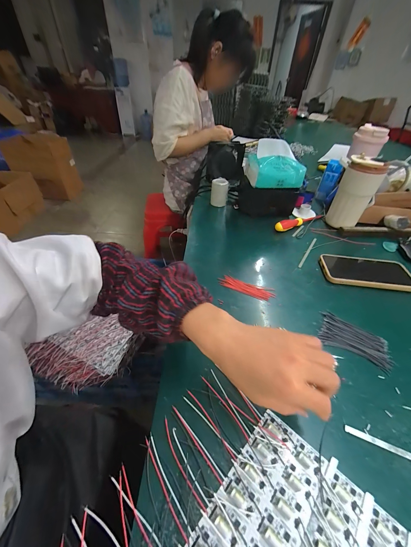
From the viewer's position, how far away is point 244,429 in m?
0.24

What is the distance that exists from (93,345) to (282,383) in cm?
56.0

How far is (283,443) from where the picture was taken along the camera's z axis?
0.748ft

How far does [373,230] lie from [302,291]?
12.50 inches

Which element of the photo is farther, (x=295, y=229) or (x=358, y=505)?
(x=295, y=229)

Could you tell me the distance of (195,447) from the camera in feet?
0.73

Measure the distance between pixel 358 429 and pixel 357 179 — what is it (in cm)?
46.8

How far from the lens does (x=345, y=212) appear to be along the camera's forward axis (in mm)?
529

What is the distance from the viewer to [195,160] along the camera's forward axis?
3.279ft

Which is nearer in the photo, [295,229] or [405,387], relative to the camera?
[405,387]

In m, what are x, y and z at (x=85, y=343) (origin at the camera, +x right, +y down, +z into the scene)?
(-0.329, 0.193, 0.594)

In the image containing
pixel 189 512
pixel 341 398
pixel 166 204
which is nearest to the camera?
pixel 189 512

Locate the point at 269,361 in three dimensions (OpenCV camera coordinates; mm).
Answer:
(56, 78, 193)

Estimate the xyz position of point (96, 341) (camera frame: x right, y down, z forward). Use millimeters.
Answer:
(-302, 188, 599)

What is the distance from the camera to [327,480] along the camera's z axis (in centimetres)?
20.9

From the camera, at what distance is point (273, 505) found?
0.20 m

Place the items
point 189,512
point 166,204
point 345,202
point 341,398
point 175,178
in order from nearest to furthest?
1. point 189,512
2. point 341,398
3. point 345,202
4. point 175,178
5. point 166,204

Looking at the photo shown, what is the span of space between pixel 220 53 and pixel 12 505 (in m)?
1.22

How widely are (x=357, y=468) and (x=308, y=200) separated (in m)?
0.58

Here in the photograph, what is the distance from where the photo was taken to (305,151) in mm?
1156

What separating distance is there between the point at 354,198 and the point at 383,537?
0.54 m

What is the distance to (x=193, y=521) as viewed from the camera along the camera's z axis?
0.609 feet
